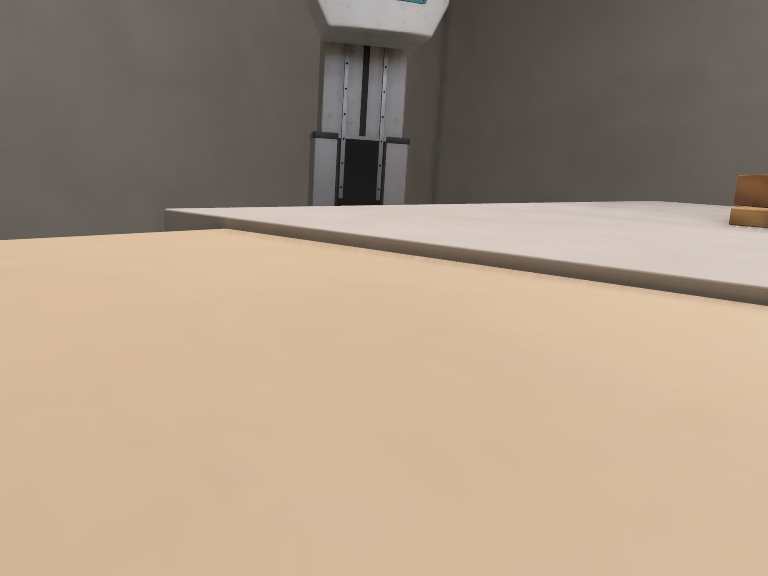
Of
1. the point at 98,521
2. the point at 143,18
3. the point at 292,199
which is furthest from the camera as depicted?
the point at 292,199

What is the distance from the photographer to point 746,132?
317.9cm

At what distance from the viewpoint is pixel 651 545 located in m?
0.10

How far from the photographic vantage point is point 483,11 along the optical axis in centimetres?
387.8

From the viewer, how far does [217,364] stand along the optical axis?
17.1 centimetres

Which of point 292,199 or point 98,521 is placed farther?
point 292,199

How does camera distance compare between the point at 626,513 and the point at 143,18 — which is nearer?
the point at 626,513

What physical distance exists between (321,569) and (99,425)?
0.07 metres

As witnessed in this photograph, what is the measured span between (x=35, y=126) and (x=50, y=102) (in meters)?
0.10

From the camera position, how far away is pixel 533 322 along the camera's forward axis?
24.5 centimetres

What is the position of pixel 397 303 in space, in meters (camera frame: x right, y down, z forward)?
(0.006, 0.007, 0.265)

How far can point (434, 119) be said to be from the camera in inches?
161.67

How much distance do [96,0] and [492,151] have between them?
245.4cm

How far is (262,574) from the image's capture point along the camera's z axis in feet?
0.28

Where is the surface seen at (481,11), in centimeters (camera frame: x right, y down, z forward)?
(60.1, -170.4, 388.5)

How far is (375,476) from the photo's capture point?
113 millimetres

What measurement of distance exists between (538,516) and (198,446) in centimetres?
6.4

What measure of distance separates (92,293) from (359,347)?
12.1 cm

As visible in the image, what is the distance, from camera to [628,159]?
350.7cm

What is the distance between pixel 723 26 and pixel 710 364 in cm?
364.3

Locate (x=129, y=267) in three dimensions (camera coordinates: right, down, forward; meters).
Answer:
(-0.126, -0.010, 0.312)

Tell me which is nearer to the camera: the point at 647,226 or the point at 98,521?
the point at 98,521

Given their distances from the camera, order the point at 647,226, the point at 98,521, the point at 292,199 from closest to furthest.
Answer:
the point at 98,521 < the point at 647,226 < the point at 292,199
